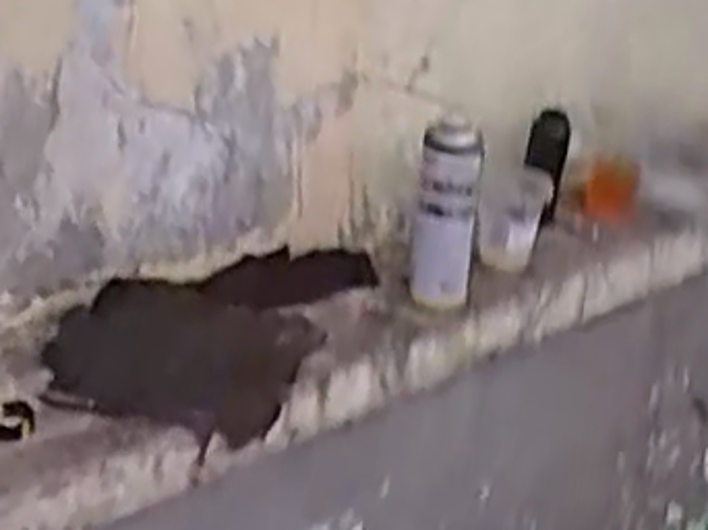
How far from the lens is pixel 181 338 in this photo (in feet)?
4.45

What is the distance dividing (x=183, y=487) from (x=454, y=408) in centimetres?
40.9

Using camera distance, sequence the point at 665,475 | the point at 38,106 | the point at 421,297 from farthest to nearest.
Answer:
the point at 665,475 → the point at 421,297 → the point at 38,106

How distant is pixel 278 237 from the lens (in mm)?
1502

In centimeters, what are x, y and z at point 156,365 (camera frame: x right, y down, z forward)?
(-19.7, 10.0, 134.9)

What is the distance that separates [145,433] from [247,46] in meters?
0.43

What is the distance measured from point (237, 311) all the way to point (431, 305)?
229 mm

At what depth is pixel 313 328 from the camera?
141.2 centimetres

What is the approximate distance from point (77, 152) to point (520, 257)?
0.52 m

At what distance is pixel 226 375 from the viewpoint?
1.33 meters

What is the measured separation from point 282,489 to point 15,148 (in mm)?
442

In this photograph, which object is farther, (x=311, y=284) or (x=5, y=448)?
(x=311, y=284)

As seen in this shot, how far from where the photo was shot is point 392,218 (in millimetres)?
1591

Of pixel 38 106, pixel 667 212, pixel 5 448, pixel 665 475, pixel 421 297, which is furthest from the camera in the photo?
pixel 665 475

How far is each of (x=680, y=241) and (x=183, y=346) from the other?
2.236 feet

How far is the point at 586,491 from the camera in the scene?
194.2 cm

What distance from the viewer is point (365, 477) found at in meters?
1.48

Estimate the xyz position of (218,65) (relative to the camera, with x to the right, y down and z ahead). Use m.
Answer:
(-0.142, -0.209, 1.392)

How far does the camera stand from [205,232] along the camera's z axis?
1.44 meters

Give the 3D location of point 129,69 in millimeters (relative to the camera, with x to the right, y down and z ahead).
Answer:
(-226, -197, 1344)

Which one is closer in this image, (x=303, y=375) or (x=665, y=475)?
(x=303, y=375)

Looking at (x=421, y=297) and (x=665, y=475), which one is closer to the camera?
(x=421, y=297)

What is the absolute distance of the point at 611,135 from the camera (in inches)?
65.27
